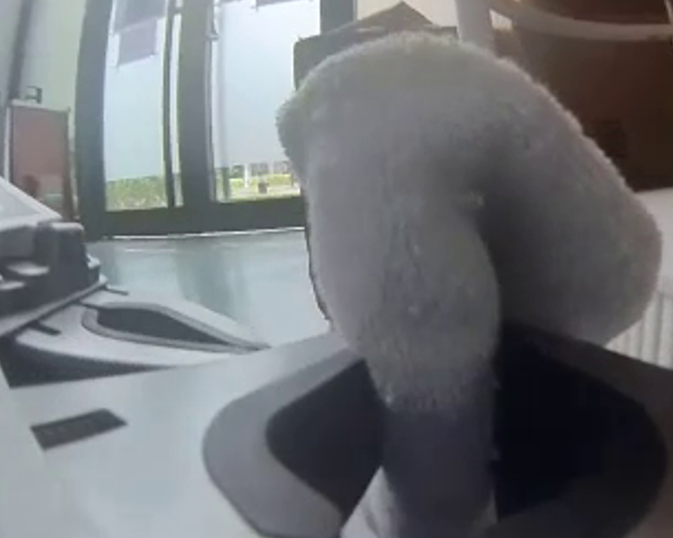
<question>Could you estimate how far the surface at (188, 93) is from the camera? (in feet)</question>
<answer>5.4</answer>
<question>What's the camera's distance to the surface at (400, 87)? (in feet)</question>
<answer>0.2</answer>
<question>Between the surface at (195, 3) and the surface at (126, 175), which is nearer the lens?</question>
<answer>surface at (195, 3)</answer>
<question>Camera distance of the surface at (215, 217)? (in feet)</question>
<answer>5.9</answer>
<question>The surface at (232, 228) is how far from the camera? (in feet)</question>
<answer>5.9</answer>
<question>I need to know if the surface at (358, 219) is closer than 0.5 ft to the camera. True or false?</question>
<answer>True.</answer>
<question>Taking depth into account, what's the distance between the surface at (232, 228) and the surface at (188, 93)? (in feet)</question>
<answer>2.5</answer>
